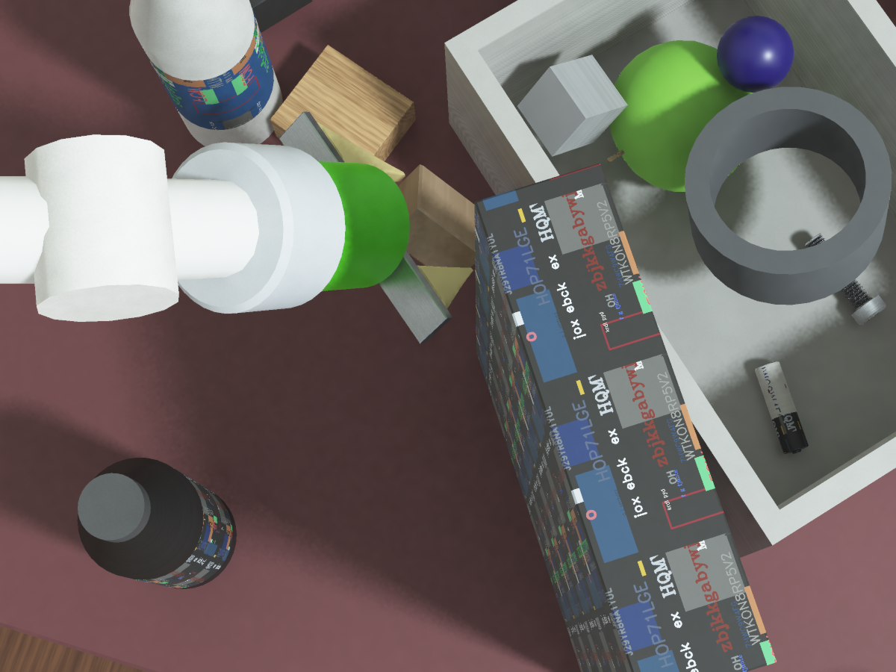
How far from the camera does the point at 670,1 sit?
88.5cm

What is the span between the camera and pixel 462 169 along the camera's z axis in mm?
894

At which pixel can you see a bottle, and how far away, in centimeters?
[155,525], 70.5 centimeters

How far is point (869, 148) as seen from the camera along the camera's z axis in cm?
75.3

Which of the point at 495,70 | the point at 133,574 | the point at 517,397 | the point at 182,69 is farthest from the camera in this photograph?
the point at 495,70

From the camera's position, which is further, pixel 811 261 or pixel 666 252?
pixel 666 252

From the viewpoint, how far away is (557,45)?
2.768 feet

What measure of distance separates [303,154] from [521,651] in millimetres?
324

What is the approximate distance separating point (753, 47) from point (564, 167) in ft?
0.479

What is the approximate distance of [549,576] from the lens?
0.841 m

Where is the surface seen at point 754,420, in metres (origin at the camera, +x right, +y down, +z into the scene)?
(0.172, 0.047, 0.857)

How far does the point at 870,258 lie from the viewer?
2.560 ft

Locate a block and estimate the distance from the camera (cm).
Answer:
(438, 221), 76.3 cm

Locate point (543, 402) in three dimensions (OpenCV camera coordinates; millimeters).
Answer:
(36, 24, 566)

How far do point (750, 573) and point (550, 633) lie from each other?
115 mm

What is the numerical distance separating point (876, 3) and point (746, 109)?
89mm

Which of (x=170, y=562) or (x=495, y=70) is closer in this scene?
(x=170, y=562)

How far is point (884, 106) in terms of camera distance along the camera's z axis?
812 millimetres

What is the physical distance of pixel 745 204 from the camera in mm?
883
